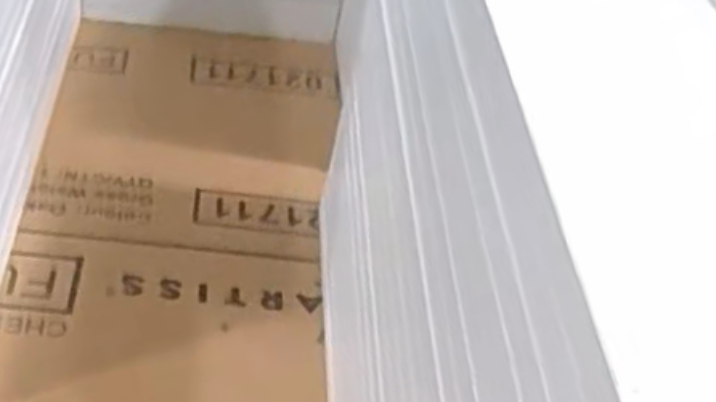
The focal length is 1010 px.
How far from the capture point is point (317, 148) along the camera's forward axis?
2.995ft

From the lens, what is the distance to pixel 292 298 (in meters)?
0.720

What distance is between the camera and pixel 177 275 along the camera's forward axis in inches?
27.68

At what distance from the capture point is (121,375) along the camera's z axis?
0.620 metres

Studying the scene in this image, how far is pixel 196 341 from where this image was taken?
2.145 ft

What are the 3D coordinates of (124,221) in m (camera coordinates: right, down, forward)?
(-0.177, 0.015, 0.750)

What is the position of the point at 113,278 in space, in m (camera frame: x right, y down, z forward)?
(-0.173, 0.054, 0.693)

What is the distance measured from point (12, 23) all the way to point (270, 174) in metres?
0.262

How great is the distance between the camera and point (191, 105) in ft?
3.016

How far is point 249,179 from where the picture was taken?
0.817 metres

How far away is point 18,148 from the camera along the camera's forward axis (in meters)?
0.672

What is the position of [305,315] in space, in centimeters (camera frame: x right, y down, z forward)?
(-3.8, 8.1, 70.9)

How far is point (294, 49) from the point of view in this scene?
3.354 feet
